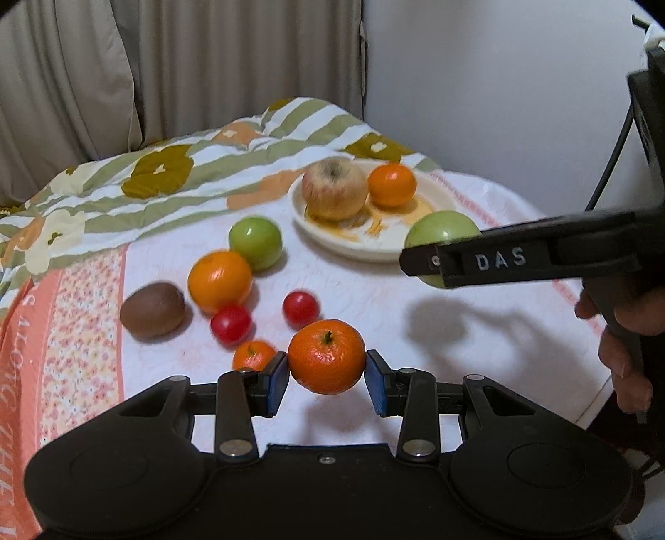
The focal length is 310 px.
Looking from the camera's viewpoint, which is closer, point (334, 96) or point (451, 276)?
point (451, 276)

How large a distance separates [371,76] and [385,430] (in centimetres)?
148.0

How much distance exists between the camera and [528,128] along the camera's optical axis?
0.655m

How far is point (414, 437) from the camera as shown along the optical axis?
2.60 inches

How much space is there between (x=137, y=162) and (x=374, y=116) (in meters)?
1.062

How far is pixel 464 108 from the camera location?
0.838m

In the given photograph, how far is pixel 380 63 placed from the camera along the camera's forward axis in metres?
1.087

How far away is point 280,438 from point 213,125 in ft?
4.499

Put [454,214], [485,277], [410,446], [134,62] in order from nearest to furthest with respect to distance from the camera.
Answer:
[410,446]
[485,277]
[454,214]
[134,62]

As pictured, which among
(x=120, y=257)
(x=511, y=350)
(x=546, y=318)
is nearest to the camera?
(x=511, y=350)

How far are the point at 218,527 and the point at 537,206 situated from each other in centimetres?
98.6

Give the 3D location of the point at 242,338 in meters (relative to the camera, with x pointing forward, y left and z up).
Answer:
(0.240, 0.067, -0.040)

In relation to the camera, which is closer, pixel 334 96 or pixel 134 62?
pixel 134 62

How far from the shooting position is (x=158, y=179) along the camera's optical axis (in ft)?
2.613

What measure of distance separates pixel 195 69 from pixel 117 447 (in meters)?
1.390

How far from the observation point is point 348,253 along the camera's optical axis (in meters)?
0.295

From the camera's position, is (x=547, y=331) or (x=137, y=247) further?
(x=137, y=247)

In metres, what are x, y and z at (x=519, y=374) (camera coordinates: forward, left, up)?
(0.220, -0.164, -0.073)

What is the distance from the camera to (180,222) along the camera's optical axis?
646 mm

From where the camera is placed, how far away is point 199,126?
114.4cm

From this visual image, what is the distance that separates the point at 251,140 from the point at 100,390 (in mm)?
1013

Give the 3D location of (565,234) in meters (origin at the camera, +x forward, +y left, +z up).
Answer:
(0.078, -0.078, 0.017)

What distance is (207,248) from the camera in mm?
328
